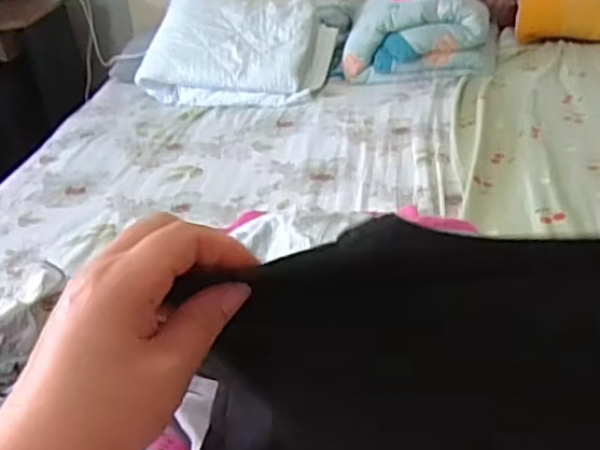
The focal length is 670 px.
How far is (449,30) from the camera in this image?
1655 millimetres

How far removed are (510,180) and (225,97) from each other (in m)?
0.85

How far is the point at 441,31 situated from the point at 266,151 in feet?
1.79

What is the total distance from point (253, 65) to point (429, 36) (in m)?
0.46

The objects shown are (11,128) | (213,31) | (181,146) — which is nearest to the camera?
(181,146)

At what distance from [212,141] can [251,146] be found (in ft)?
0.38

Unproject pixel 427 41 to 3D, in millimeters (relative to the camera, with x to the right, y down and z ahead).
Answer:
(314, -454, 1659)

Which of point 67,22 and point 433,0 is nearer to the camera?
point 433,0

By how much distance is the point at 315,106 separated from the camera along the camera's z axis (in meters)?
1.69

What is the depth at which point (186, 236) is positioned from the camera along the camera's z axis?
0.29 m

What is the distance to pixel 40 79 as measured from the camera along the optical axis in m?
2.14

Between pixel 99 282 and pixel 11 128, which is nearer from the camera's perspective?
pixel 99 282

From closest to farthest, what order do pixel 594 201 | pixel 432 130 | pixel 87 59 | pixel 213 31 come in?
1. pixel 594 201
2. pixel 432 130
3. pixel 213 31
4. pixel 87 59

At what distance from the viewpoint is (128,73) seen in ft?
6.59

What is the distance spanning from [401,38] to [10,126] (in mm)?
1243

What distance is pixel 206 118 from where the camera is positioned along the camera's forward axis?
172.5 centimetres

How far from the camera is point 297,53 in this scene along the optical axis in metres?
1.76

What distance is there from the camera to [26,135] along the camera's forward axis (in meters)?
2.13

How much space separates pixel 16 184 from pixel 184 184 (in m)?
0.43

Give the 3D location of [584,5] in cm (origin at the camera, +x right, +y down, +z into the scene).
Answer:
(77.8, -60.0, 182.8)

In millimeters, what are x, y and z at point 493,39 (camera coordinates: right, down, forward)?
(532, -510, 1840)

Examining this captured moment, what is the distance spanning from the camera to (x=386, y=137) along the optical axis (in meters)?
1.44
